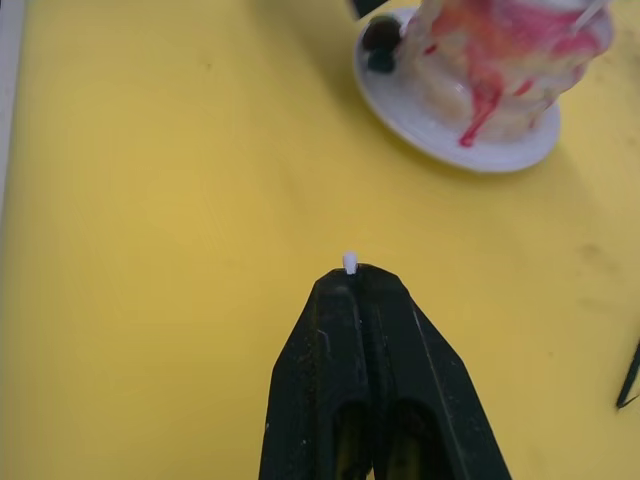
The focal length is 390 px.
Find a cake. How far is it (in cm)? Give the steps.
Position in the image: (487, 64)
Endpoints: (402, 73), (583, 73)
Size in the image = 583 - 402 = 181 px
Actual size ≈ 8.1 cm
Depth = focal length * actual size / size in the image = 390 * 8.1 / 181 = 17.5 cm
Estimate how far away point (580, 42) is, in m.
0.158
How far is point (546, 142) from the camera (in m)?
0.204
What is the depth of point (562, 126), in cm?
23.3
